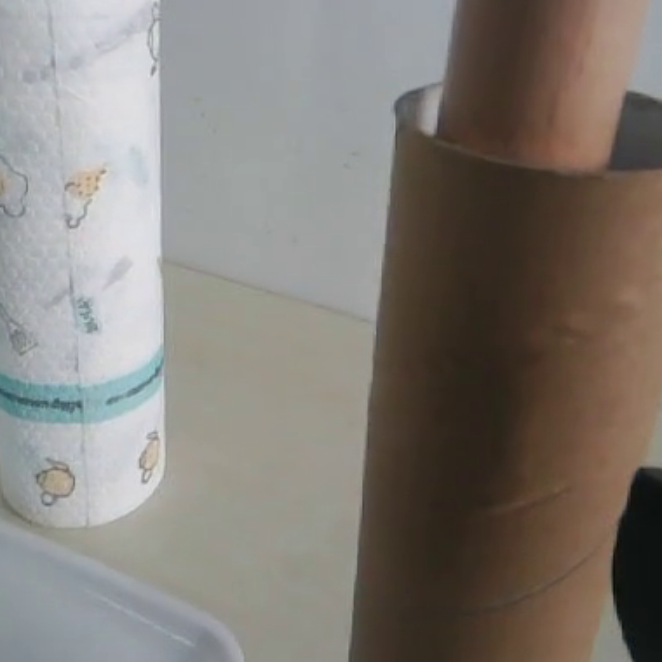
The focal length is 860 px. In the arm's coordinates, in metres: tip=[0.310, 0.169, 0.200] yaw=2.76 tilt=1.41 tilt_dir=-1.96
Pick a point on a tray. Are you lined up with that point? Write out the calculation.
Tray: pixel (40, 648)
Where the gripper would land if lowered straight down: below the image
Gap right in the image ≈ -0.090 m
Gap up in the image ≈ 0.145 m
Image right, in the arm's axes = (cos(yaw), sin(yaw)) = (cos(2.76), sin(2.76)) = (-0.928, 0.372)
Image up, in the arm's axes = (-sin(yaw), cos(yaw)) = (-0.372, -0.928)
Move = gap right × image right + gap up × image up = -0.090 × (-0.928, 0.372) + 0.145 × (-0.372, -0.928) = (0.030, -0.168) m
New position = tip + move = (0.310, 0.169) + (0.030, -0.168) = (0.340, 0.001) m
Length of the move = √(0.030² + (-0.168)²) = 0.171 m
Lined up (within 0.02 m)? 0.171 ≥ 0.02, so no
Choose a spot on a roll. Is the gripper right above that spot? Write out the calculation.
Roll: pixel (53, 56)
Where the gripper would land if lowered straight down: below the image
Gap right in the image ≈ -0.081 m
Gap up in the image ≈ 0.226 m
Image right, in the arm's axes = (cos(yaw), sin(yaw)) = (cos(2.76), sin(2.76)) = (-0.928, 0.372)
Image up, in the arm's axes = (-sin(yaw), cos(yaw)) = (-0.372, -0.928)
Move = gap right × image right + gap up × image up = -0.081 × (-0.928, 0.372) + 0.226 × (-0.372, -0.928) = (-0.009, -0.240) m
New position = tip + move = (0.310, 0.169) + (-0.009, -0.240) = (0.301, -0.071) m
Length of the move = √((-0.009)² + (-0.240)²) = 0.240 m
Lined up (within 0.02 m)? 0.240 ≥ 0.02, so no
